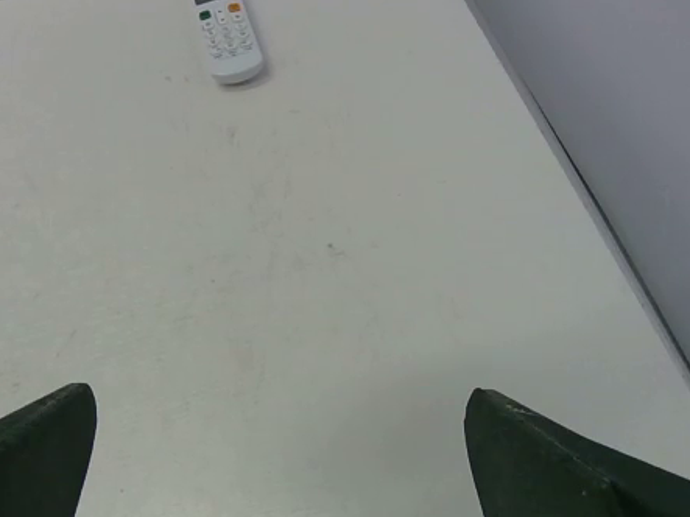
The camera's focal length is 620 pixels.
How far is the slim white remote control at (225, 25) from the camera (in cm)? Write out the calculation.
True size: about 4.2 cm
Endpoints: (201, 33), (247, 18)
Apparent size = sqrt((247 - 201)^2 + (33 - 18)^2) = 48 px
Distance = focal length * true size / apparent size = 620 * 4.2 / 48 = 54.2 cm
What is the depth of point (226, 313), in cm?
42.6
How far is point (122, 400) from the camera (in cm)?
40.3
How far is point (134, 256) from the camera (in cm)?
45.3
